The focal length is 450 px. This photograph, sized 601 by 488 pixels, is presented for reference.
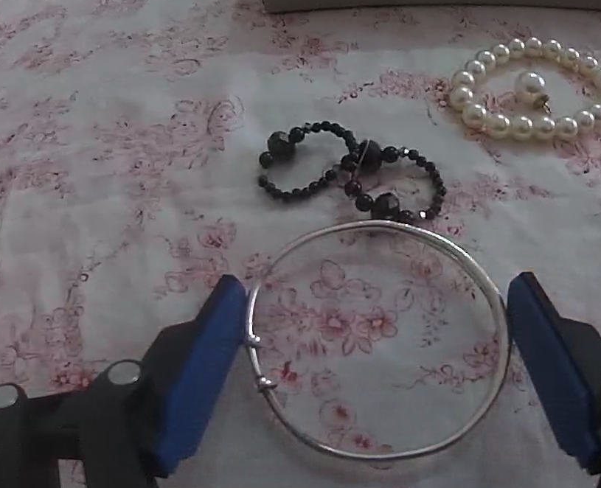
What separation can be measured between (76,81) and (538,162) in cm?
21.3

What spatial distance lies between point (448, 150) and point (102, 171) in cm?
13.2

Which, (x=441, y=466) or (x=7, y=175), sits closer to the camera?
(x=441, y=466)

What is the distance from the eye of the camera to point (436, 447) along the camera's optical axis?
107 mm

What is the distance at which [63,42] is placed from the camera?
0.713ft

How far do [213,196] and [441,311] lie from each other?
0.084m

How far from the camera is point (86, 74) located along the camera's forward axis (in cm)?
19.8

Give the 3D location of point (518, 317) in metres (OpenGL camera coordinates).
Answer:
(0.054, -0.020, -0.105)

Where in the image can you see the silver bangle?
(380, 344)

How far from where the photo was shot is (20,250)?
153 mm

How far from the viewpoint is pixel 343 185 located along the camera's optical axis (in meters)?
0.150

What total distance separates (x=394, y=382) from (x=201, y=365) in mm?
57

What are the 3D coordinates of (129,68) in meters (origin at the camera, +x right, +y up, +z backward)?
(-0.085, 0.079, -0.195)

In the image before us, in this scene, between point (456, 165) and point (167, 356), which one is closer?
point (167, 356)

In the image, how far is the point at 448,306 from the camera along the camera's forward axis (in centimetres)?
12.6

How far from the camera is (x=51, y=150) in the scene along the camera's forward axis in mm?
176

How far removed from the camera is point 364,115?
164 millimetres

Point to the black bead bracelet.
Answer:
(360,175)

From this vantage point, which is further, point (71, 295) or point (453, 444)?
point (71, 295)
